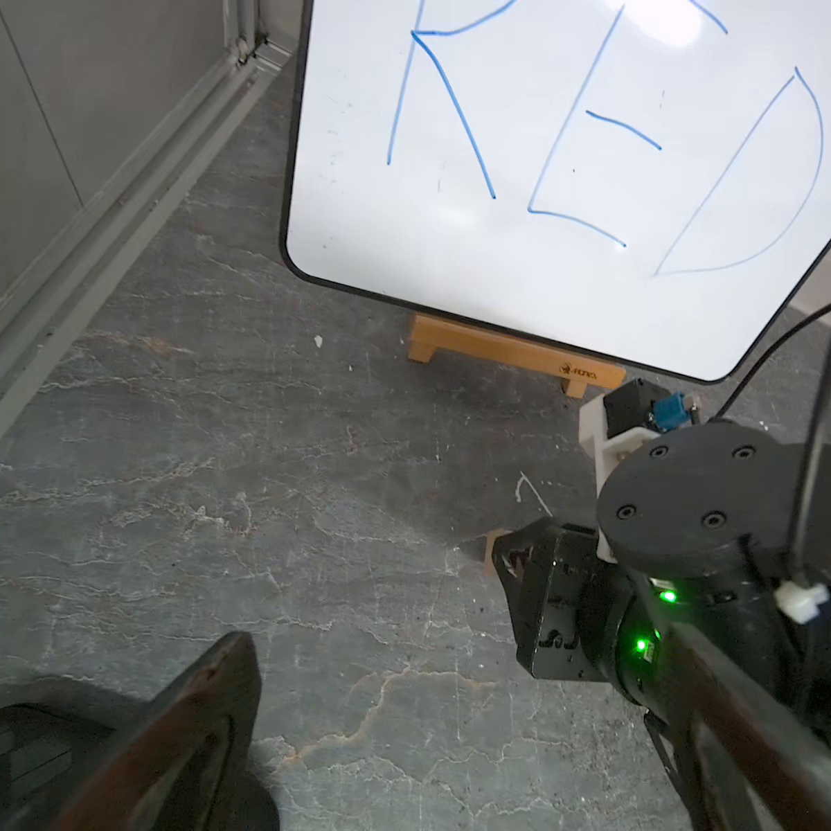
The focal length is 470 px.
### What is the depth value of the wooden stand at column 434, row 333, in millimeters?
362 mm

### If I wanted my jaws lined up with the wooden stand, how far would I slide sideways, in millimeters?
18 mm left

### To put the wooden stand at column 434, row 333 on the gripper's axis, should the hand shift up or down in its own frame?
down

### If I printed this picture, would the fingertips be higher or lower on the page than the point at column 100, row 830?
higher

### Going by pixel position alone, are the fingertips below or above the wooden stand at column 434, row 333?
below

